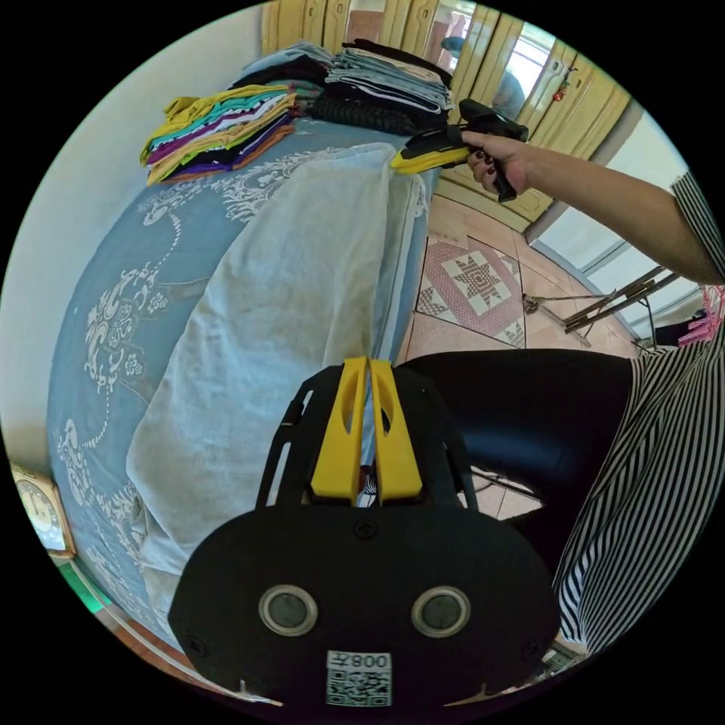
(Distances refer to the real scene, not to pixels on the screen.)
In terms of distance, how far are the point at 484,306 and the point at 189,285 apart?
1.299m

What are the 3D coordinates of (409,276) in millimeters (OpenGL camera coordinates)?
(77, 153, -333)

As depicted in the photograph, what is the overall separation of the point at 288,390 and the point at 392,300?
0.190 m

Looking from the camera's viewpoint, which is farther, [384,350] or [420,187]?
[420,187]

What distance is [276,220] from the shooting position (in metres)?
0.318

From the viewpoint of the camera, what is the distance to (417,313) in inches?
39.69

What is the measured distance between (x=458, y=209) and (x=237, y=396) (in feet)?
6.061

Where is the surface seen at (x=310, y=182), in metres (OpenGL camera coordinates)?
(-0.118, 0.411, -0.355)

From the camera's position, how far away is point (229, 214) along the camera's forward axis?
34.4 centimetres

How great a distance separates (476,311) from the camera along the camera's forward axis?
41.84 inches

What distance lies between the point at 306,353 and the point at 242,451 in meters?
0.156

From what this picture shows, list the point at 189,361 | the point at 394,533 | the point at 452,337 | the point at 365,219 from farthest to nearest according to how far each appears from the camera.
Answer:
1. the point at 452,337
2. the point at 365,219
3. the point at 189,361
4. the point at 394,533

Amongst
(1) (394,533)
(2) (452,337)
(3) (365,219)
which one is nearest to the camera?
(1) (394,533)

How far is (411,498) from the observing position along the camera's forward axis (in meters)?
0.062

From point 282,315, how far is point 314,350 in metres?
0.074

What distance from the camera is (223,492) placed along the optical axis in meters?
0.223

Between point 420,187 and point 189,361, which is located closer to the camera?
point 189,361

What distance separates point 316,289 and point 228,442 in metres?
0.249

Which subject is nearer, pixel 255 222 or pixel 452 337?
pixel 255 222

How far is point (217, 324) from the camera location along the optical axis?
0.887 ft

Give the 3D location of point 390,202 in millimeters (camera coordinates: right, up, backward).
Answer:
(54, 332, -350)

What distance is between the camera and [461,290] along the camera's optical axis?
3.543 feet

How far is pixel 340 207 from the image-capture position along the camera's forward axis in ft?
1.107
